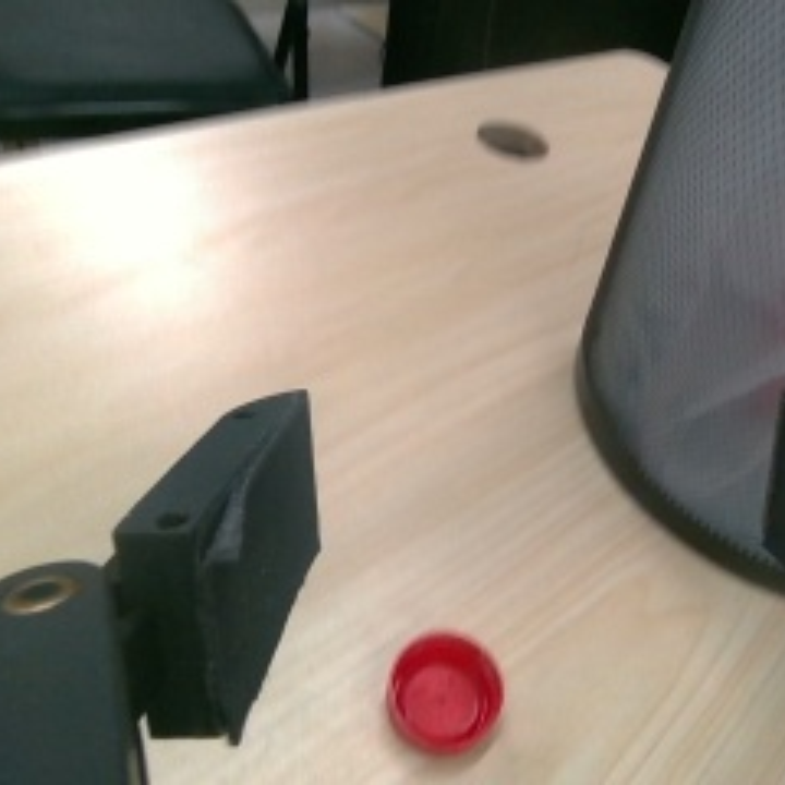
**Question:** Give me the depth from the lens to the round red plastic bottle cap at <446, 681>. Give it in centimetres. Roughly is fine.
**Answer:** ~21 cm

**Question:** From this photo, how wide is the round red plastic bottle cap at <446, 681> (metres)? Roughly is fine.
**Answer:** ~0.03 m

